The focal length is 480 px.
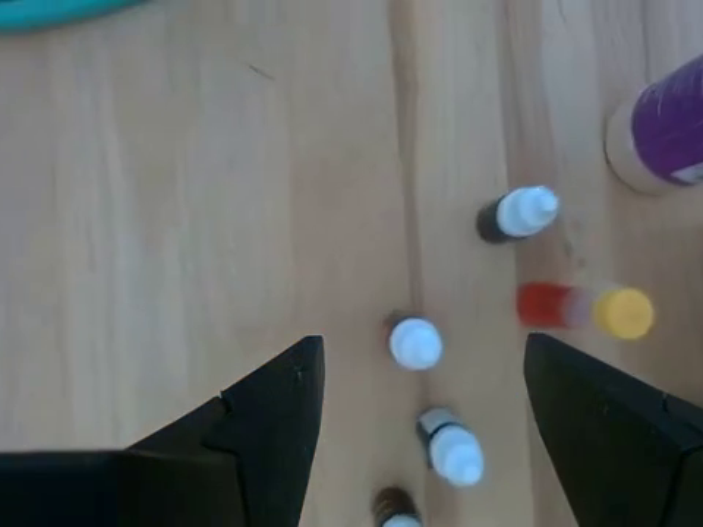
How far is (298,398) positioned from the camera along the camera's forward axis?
8.2cm

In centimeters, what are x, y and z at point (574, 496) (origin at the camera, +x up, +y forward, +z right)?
(-4.2, 8.2, 4.0)

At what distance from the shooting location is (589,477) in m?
0.08

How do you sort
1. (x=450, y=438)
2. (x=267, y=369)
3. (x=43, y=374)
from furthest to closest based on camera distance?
(x=43, y=374) > (x=450, y=438) > (x=267, y=369)

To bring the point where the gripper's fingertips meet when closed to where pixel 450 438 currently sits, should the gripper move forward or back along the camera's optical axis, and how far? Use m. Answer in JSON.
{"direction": "forward", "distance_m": 0.059}

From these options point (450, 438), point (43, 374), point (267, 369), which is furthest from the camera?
point (43, 374)

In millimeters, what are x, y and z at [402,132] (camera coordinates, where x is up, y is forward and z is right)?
(56, 203, 22)

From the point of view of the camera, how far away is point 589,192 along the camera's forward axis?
0.21 meters

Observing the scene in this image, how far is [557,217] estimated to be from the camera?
8.09 inches

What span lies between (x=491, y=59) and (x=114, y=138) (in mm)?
163

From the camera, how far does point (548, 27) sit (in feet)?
0.68

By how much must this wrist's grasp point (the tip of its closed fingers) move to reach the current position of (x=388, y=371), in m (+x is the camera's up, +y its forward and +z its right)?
(-0.025, 0.091, 0.000)

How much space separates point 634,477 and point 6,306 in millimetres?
218

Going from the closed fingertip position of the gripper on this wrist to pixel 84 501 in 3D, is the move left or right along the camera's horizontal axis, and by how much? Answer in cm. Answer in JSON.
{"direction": "left", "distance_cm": 3.7}

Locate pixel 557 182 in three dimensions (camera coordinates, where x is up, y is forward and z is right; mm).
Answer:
(36, 206, 92)

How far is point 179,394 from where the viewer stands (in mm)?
195

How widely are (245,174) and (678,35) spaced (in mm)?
209

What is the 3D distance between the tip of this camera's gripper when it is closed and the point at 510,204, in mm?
86

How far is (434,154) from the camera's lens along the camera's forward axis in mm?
204

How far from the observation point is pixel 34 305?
19.3 centimetres

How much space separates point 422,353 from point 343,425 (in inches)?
2.42

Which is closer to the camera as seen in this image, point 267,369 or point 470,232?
point 267,369

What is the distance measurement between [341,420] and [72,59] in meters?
0.18

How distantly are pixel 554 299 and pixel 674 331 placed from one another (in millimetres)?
79

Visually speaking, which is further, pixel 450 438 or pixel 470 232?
pixel 470 232

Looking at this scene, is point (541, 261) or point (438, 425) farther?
point (541, 261)

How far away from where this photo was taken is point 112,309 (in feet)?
0.64
